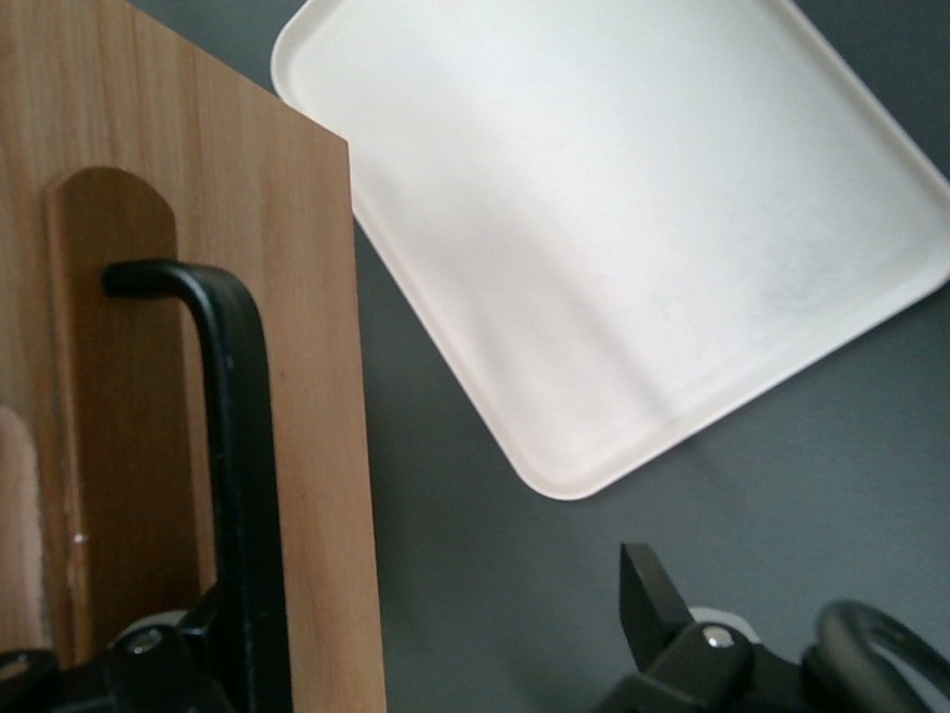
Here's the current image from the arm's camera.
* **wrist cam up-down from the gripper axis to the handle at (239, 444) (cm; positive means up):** +4.1
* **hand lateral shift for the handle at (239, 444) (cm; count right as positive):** -3.8
